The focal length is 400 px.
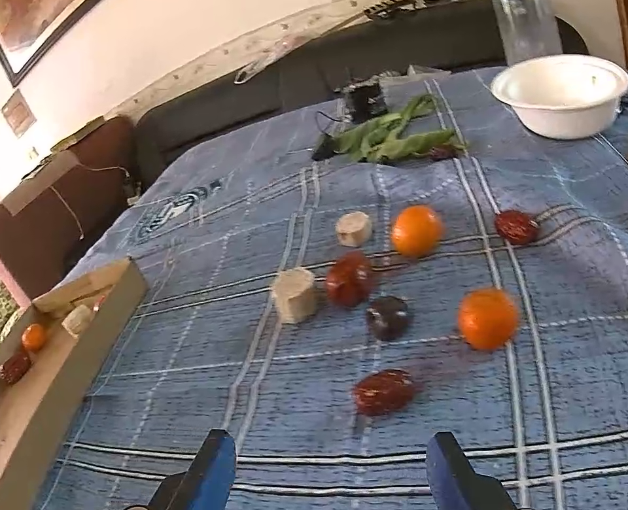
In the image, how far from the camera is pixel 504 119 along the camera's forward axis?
1.320 feet

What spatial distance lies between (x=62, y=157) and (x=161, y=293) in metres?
1.599

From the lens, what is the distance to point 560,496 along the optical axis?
0.366ft

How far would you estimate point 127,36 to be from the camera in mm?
1635

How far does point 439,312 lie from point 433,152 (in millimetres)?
208

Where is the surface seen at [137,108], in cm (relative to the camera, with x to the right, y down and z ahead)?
(-91.4, -80.7, 187.7)

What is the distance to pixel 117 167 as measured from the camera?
173.6 cm

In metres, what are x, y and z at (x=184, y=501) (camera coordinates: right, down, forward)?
(-0.029, 0.052, 0.072)

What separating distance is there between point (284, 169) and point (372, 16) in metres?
1.115

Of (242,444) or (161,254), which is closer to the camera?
(242,444)

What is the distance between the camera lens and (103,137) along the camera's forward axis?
172.4cm

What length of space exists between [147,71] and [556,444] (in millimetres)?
2119

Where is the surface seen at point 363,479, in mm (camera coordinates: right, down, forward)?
(21, 96, 153)

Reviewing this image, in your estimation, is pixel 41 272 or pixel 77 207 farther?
pixel 77 207

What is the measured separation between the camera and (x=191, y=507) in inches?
2.77

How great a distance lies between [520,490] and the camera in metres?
0.121

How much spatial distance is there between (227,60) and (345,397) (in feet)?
5.783

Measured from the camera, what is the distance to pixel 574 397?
0.471 feet

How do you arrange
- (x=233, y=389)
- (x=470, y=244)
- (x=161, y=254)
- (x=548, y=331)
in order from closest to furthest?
(x=548, y=331) < (x=233, y=389) < (x=470, y=244) < (x=161, y=254)

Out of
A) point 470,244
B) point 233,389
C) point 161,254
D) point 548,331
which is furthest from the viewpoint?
point 161,254

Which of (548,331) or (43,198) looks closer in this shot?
(548,331)

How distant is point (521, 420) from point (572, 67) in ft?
1.351

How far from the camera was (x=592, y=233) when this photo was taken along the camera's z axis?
0.202 m
